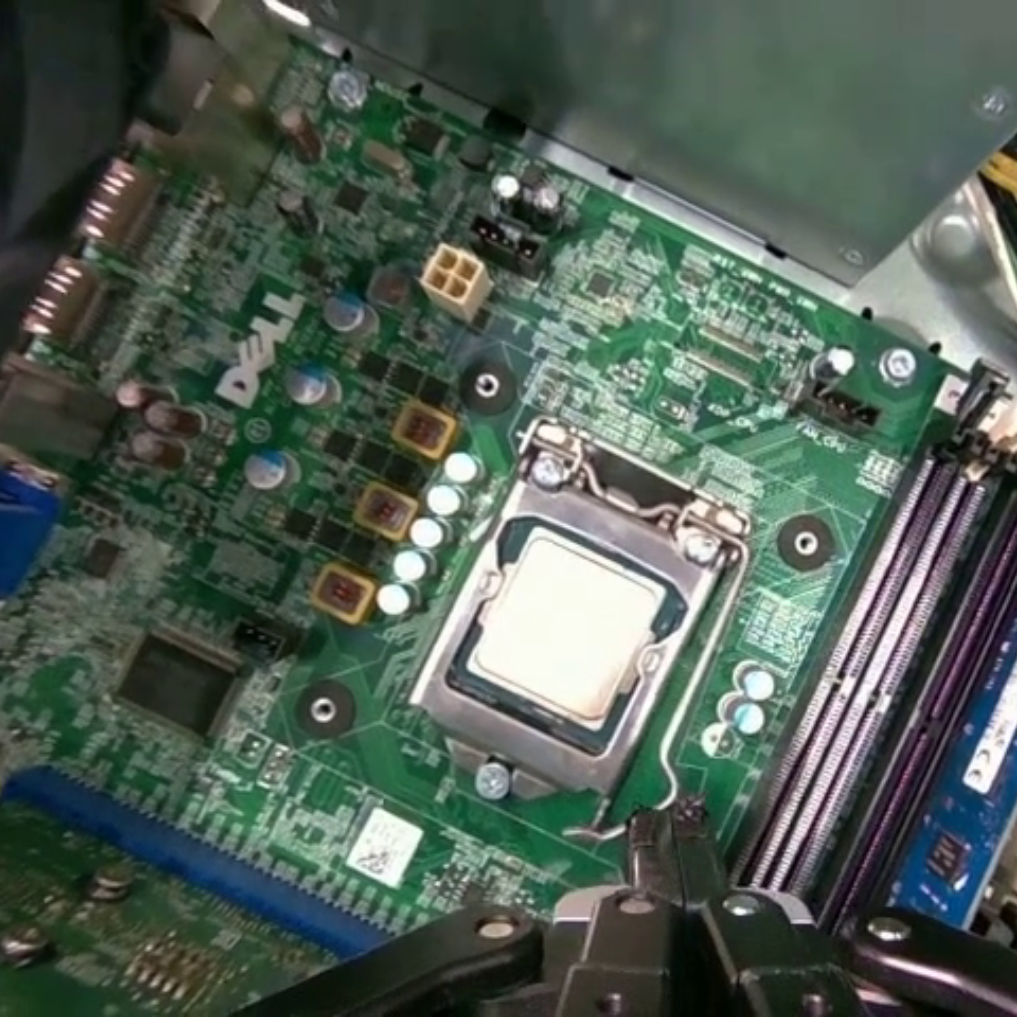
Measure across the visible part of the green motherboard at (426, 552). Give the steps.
True size ≈ 17.6 cm
Opposite edges: (27, 352), (781, 730)
Apparent size = √((781 − 27)² + (730 − 352)²) = 843 px
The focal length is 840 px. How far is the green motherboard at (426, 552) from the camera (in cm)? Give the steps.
Depth = focal length × true size / apparent size = 840 × 17.6 / 843 = 17.5 cm
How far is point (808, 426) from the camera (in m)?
0.180
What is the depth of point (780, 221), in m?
0.177
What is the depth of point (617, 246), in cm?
18.1
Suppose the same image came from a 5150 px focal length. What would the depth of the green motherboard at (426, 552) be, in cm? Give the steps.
Depth = focal length × true size / apparent size = 5150 × 17.6 / 843 = 107.5 cm
